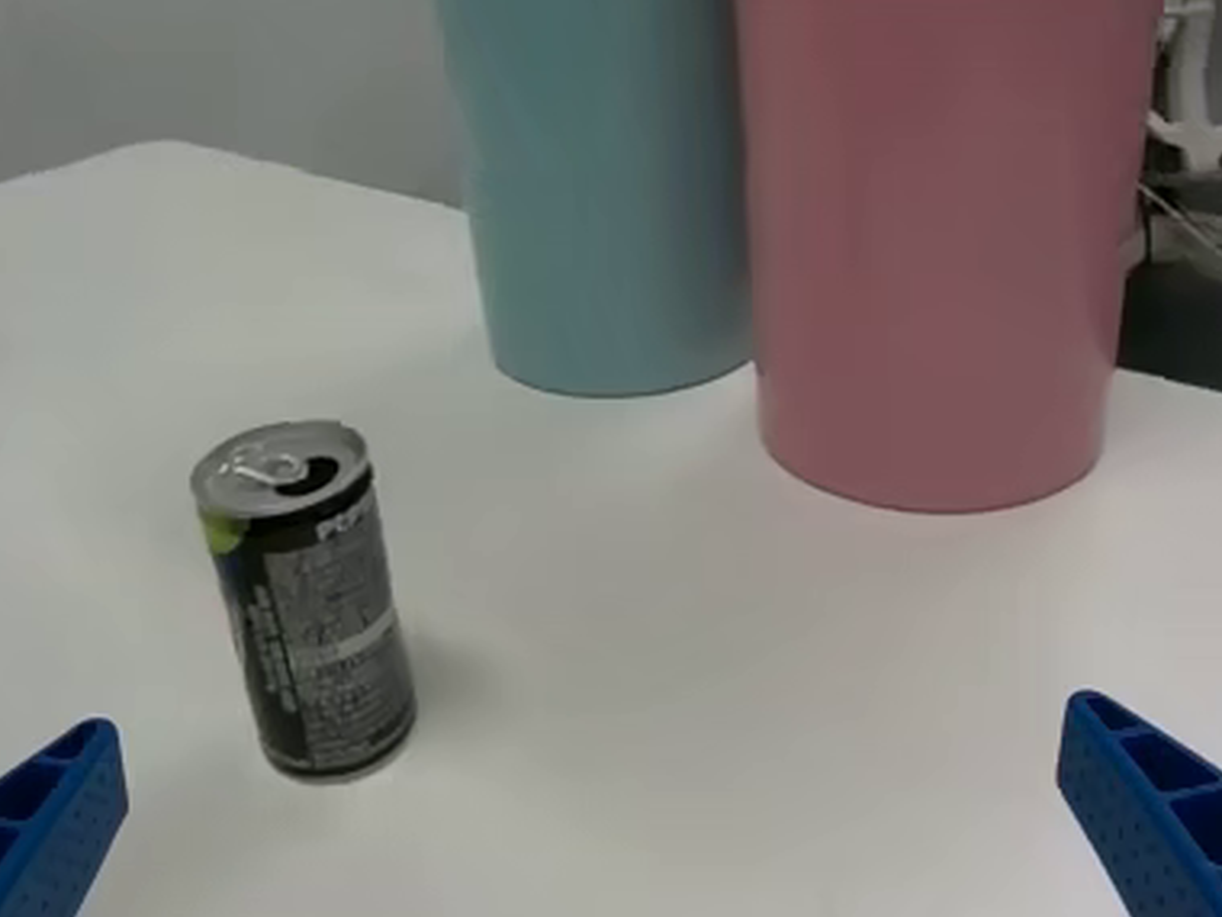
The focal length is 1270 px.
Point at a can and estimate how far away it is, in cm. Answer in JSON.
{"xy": [307, 600], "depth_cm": 36.7}
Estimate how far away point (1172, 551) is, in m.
0.47
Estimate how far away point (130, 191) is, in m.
0.99
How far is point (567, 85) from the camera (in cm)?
54.5
